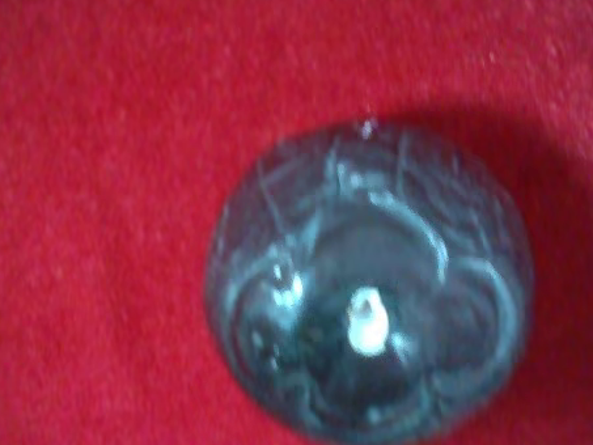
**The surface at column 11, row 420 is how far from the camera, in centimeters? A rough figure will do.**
Approximately 19 cm.

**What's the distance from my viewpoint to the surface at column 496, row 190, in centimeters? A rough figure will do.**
Roughly 14 cm.

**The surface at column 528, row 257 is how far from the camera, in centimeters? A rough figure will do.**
Roughly 14 cm from the viewpoint.

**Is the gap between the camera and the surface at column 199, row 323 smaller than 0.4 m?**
Yes.

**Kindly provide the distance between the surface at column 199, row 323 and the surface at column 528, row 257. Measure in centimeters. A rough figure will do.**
It's about 8 cm.

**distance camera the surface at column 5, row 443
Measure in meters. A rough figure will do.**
It's roughly 0.20 m from the lens.

